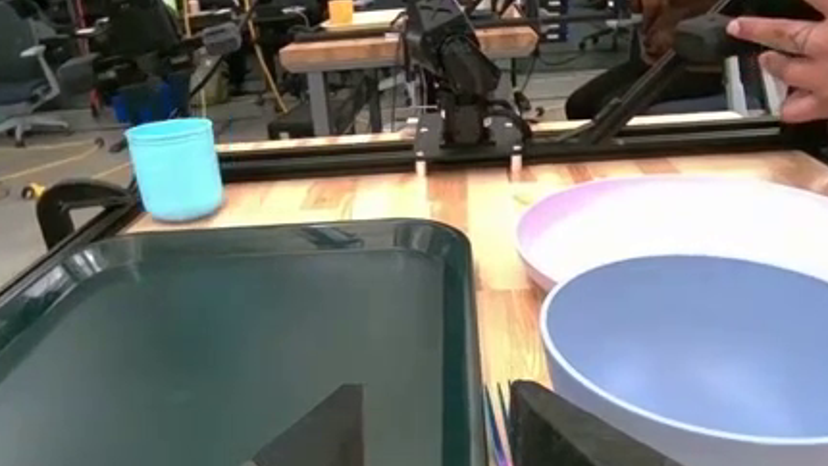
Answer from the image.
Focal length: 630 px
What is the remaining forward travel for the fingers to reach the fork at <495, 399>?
217 mm
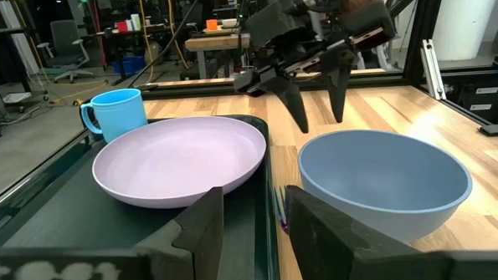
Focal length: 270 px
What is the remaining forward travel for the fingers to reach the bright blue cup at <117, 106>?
360 mm
